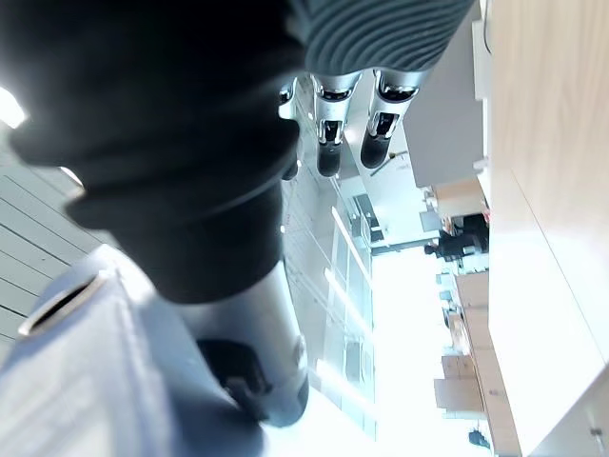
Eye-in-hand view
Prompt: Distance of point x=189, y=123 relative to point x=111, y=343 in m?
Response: Straight line: 0.096 m.

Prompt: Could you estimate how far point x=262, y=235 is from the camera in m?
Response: Somewhere near 0.071 m.

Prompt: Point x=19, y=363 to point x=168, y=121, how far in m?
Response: It's about 0.117 m.

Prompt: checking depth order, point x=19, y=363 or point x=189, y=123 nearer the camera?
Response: It's point x=189, y=123.

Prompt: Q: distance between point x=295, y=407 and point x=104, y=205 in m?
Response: Close to 0.075 m.

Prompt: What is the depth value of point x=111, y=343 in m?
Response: Somewhere near 0.109 m.

